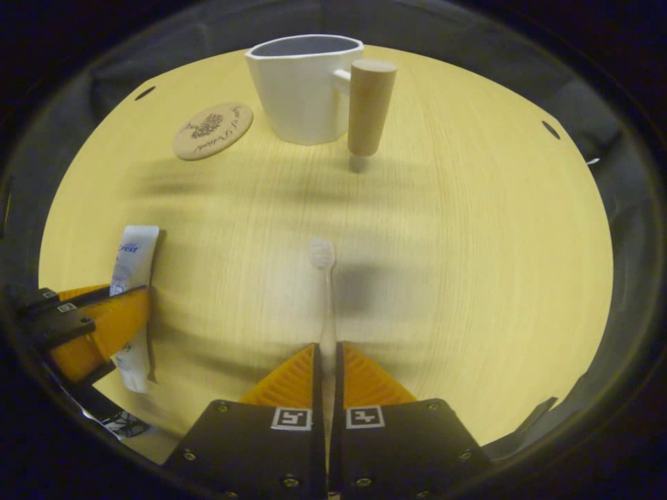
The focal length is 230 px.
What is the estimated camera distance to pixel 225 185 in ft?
0.569

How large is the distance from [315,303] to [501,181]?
0.758ft

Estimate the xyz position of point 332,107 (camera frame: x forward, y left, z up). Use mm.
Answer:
(134, 0, 120)

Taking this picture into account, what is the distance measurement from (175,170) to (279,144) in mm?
116

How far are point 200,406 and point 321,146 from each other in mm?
302

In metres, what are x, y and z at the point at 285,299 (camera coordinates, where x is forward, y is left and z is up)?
(0.156, 0.035, -0.041)

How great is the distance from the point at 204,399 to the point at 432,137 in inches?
14.43

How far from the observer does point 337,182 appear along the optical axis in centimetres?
17.4

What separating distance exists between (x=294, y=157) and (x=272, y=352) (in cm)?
18.2

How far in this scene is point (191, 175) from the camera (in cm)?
17.6

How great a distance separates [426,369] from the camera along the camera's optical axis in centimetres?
14.5

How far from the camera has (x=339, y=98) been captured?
0.411 feet

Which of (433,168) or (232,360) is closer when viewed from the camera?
(232,360)

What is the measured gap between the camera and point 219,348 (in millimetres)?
147

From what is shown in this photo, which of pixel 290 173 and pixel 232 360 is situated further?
pixel 290 173

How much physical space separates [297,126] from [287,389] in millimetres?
201

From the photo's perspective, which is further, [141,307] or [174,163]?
[174,163]

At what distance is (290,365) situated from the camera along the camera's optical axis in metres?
0.113

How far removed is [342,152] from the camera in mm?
181

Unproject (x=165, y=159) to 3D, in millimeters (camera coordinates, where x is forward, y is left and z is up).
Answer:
(179, 189, 119)

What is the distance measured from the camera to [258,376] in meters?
0.143
